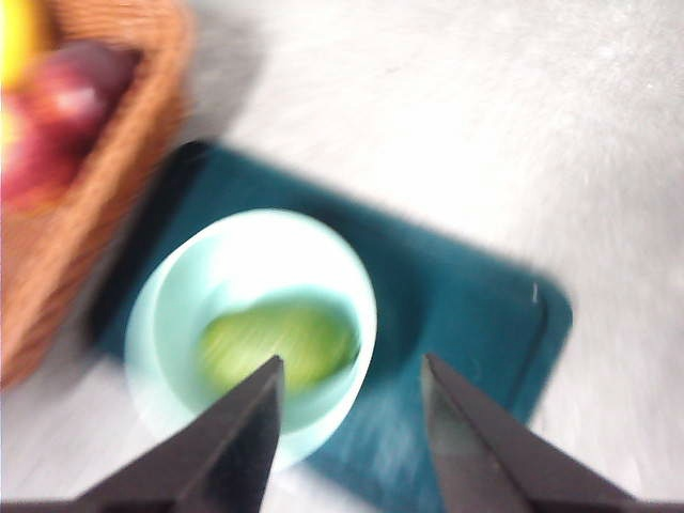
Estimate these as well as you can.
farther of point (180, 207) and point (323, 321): point (180, 207)
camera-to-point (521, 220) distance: 27.9 cm
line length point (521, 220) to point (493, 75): 9.4 cm
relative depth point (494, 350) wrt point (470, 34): -4.2 cm
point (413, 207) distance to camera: 29.2 cm
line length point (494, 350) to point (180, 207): 21.5 cm
